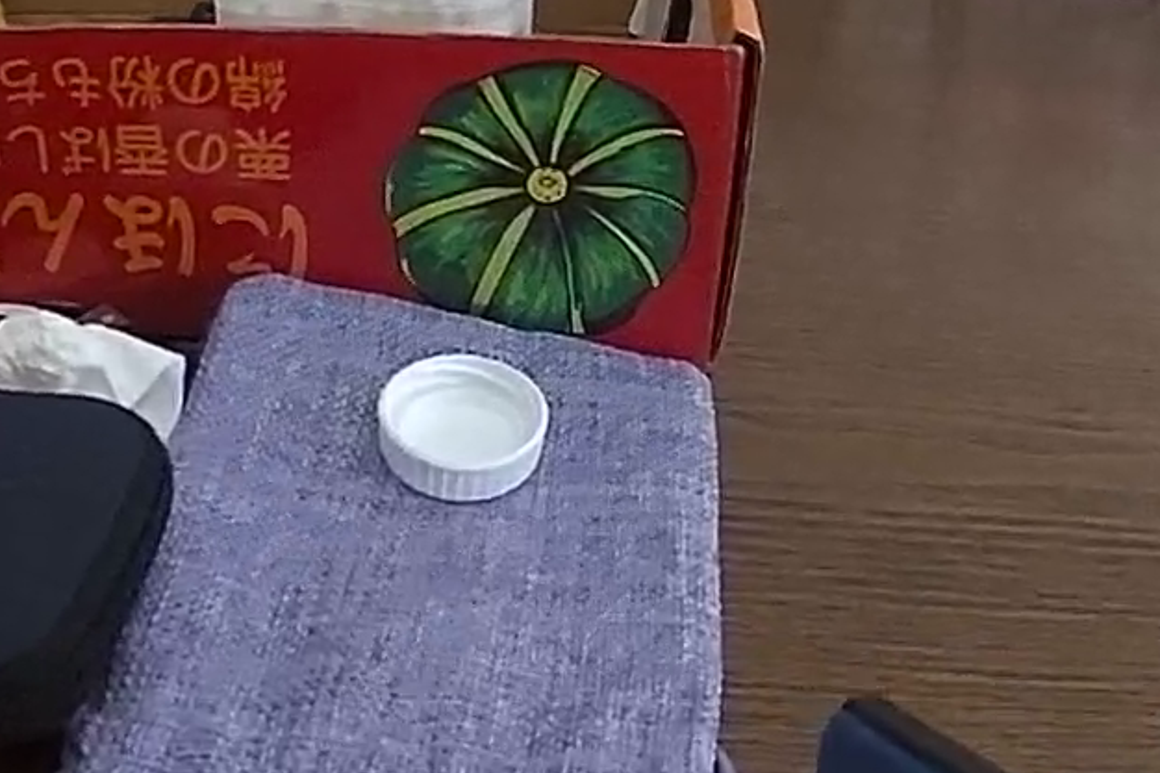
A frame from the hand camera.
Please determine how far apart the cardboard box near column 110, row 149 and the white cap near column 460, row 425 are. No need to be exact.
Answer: 90 millimetres
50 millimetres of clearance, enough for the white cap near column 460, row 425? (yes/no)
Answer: yes
